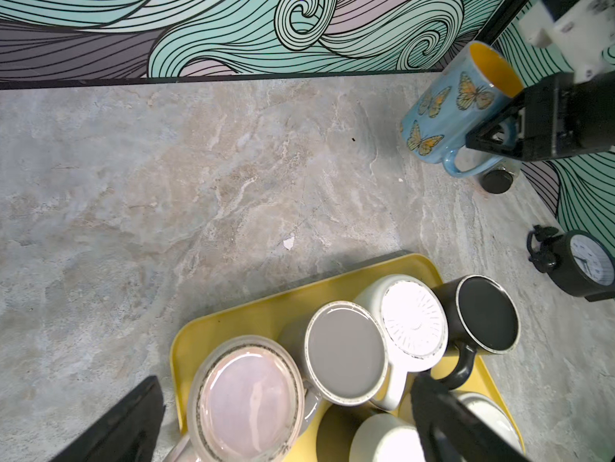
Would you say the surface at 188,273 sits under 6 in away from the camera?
No.
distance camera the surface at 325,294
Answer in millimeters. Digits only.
350
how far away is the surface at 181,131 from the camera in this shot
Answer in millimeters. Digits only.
394
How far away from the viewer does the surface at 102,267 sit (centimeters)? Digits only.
28.5
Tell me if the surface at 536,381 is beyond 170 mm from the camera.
Yes.
